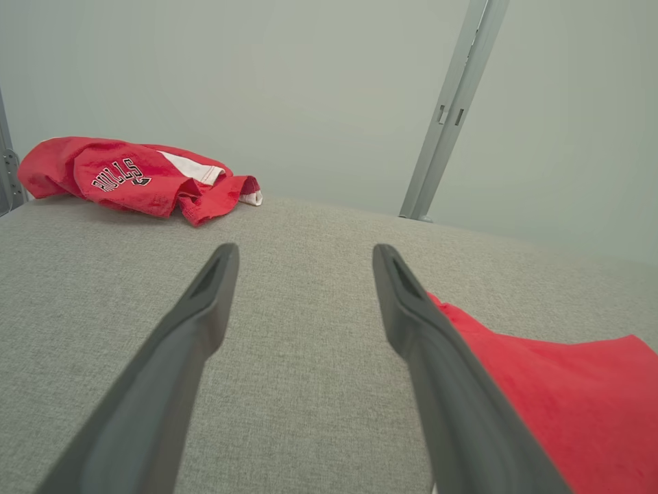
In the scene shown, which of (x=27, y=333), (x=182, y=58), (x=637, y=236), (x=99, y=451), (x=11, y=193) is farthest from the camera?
(x=637, y=236)

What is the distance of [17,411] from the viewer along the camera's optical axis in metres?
0.158

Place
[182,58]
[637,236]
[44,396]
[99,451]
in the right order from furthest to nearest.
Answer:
[637,236]
[182,58]
[44,396]
[99,451]

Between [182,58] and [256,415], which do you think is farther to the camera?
[182,58]

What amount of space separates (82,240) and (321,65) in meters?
0.538

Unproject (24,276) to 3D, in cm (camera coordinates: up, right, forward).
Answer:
(-2.3, -23.5, 23.2)

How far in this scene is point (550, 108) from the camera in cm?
71.0

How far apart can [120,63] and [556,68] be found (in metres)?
0.856

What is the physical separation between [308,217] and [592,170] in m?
0.730

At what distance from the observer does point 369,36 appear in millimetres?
617

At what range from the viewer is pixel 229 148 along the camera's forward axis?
0.698 meters

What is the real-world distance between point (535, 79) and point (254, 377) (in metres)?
0.777

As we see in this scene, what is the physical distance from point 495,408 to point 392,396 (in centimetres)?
17.1

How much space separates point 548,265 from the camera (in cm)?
44.3

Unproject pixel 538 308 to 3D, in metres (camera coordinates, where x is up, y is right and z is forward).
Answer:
(-0.060, 0.204, 0.344)

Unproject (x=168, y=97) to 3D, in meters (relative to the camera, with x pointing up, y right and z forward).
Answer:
(0.302, -0.322, 0.635)

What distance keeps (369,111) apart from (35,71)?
68.0 centimetres

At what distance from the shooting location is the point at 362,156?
0.732 meters

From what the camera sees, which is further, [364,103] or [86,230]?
[364,103]

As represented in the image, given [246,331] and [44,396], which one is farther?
[246,331]

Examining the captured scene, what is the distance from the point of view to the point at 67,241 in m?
0.275

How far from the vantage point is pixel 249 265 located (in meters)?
0.298

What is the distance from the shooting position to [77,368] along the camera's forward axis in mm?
184
